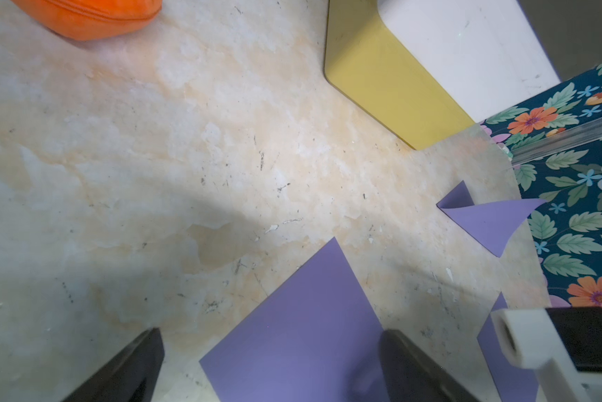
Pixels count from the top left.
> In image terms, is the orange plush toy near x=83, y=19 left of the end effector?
Yes
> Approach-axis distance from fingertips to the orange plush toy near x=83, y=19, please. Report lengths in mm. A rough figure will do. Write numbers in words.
Eighty-eight millimetres
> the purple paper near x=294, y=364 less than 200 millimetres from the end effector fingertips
Yes
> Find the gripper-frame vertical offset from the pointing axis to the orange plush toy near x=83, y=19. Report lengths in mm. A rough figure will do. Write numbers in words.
Up one hundred sixteen millimetres
